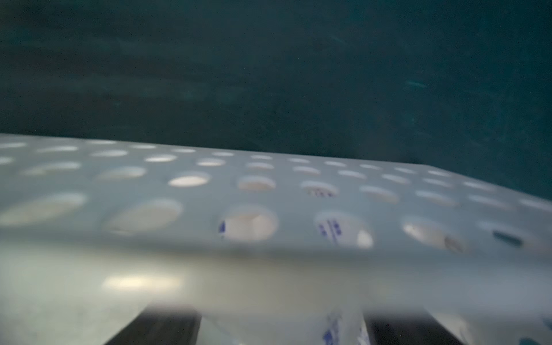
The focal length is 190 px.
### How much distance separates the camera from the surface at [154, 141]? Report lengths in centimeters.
9.6

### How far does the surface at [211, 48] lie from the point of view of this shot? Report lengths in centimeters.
8.8

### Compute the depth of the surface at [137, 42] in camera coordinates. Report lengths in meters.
0.086

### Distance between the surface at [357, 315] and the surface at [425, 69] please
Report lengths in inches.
4.3

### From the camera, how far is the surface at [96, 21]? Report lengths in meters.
0.083

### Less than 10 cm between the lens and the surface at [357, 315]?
Yes.

